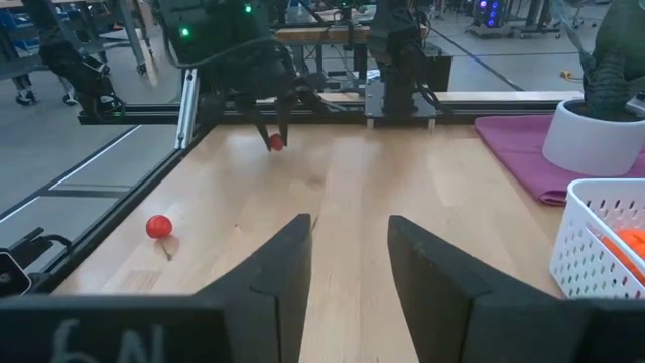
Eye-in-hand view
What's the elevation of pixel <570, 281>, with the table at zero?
1.7 centimeters
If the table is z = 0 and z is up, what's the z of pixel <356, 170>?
0.0 centimeters
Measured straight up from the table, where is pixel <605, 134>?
6.0 centimeters
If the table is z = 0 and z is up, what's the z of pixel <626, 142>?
5.1 centimeters
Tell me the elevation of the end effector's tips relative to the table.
15.9 centimeters
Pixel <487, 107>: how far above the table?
2.0 centimeters
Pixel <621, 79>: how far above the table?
12.0 centimeters
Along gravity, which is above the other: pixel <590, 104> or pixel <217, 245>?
pixel <590, 104>
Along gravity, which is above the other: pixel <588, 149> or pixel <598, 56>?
pixel <598, 56>
